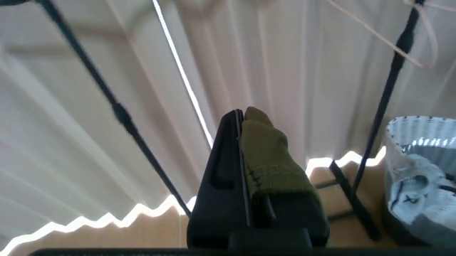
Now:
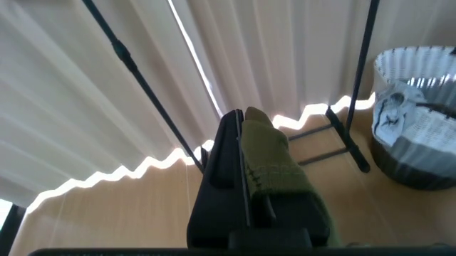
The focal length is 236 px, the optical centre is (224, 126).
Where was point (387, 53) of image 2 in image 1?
[399, 120]
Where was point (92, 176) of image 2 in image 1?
[74, 220]
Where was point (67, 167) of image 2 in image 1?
[48, 211]
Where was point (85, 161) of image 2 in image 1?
[69, 207]
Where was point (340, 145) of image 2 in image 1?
[346, 206]
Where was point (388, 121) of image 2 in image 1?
[408, 199]
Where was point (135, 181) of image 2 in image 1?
[123, 230]
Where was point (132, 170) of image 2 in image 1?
[120, 219]
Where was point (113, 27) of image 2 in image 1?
[115, 81]
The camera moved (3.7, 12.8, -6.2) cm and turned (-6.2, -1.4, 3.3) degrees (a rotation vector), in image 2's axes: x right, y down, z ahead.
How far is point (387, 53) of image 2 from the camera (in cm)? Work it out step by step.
Match in image 1: (399, 120)
Lens distortion: small
Corrected for the turn = (399, 120) rotated by (6.2, 1.4, -3.3) degrees = (409, 83)
Parallax in y = 83 - 53 = 30 px
Pixels from centre = 83 - 126 = -43 px
Depth = (focal length * move down - pixels from centre * move ahead) / parallax = (236 * 12.8 - (-43) * (-6.2)) / 30 = (3020.8 - 266.6) / 30 = 2754.2 / 30 = 91.8 cm
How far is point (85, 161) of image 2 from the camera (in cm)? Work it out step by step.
Match in image 1: (69, 207)
Lens distortion: small
Corrected for the turn = (69, 207) rotated by (6.2, 1.4, -3.3) degrees = (86, 187)
Parallax in y = 187 - 161 = 26 px
Pixels from centre = 187 - 126 = 61 px
Depth = (focal length * move down - pixels from centre * move ahead) / parallax = (236 * 12.8 - 61 * (-6.2)) / 26 = (3020.8 - (-378.2)) / 26 = 3399 / 26 = 130.7 cm
